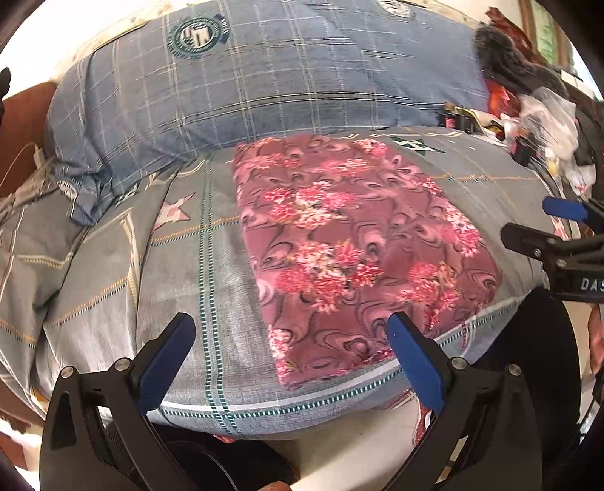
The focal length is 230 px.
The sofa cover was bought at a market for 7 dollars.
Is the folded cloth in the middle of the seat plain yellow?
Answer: No, the folded cloth is maroon with a pink floral pattern.
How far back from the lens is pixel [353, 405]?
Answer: The distance between the lens and pixel [353, 405] is 14.8 centimeters.
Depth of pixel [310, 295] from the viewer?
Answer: In this image, the depth of pixel [310, 295] is roughly 14.9 centimeters.
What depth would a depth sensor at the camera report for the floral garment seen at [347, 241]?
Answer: The floral garment seen at [347, 241] has a depth from the camera of 17.1 centimeters.
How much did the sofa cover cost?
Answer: 7 dollars
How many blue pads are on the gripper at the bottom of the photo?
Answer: There are two blue pads on the gripper at the bottom.
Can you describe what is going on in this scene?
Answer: A gripper with black arms is held in front of a sofa draped in a blue and grey denim-look cover. A folded maroon cloth with pink flowers lies flat on the seat. Clutter, including a clear plastic bag and some small containers, is piled on the right side.
